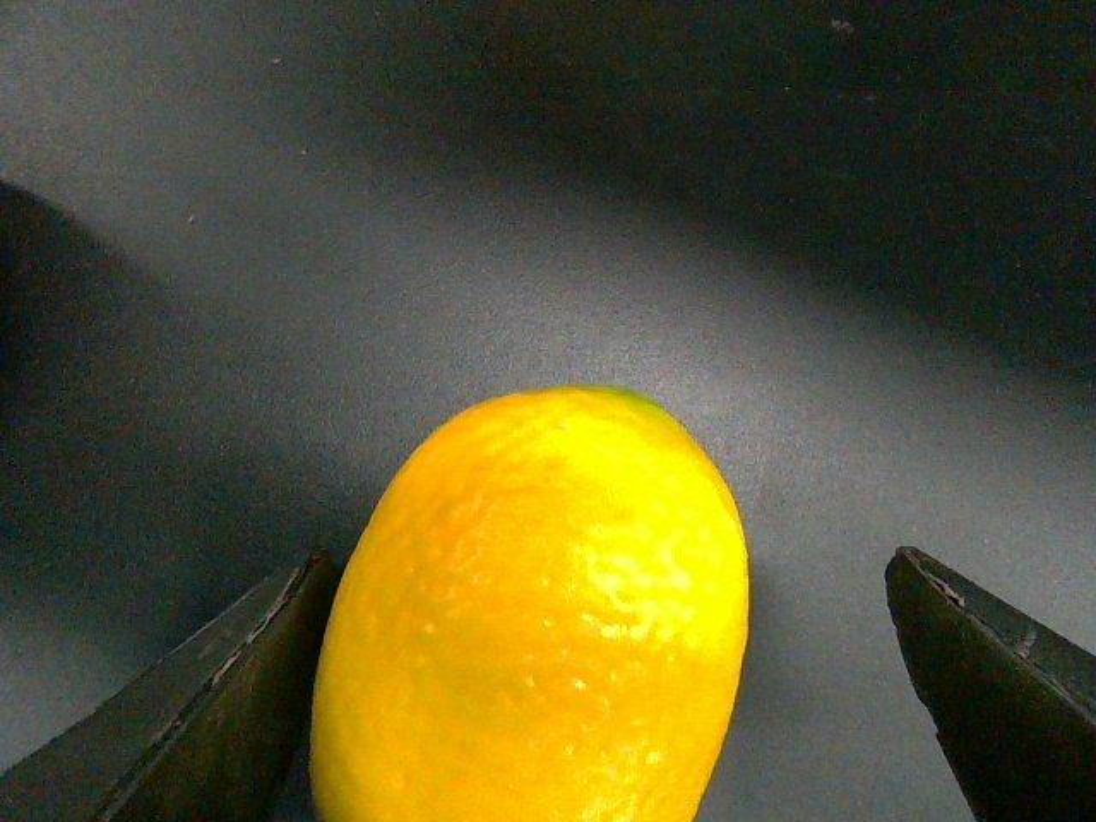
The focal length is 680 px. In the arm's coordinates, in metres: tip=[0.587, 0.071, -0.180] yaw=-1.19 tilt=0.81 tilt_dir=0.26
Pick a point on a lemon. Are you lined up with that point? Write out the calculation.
Lemon: at (533, 617)
Where the gripper would land if lowered straight down: (601, 572)
Error right in the picture ≈ -0.013 m
Error up in the picture ≈ -0.006 m
Picture right, in the arm's axes = (cos(yaw), sin(yaw)) = (cos(-1.19), sin(-1.19)) = (0.372, -0.928)
Picture up, in the arm's axes = (-sin(yaw), cos(yaw)) = (0.928, 0.372)
Move = error right × picture right + error up × picture up = -0.013 × (0.372, -0.928) + (-0.006) × (0.928, 0.372) = (-0.010, 0.010) m
Target = tip + move = (0.587, 0.071) + (-0.010, 0.010) = (0.577, 0.081) m
Distance to move = √((-0.010)² + 0.010²) = 0.014 m
Lined up (within 0.02 m)? 0.014 < 0.02, so yes
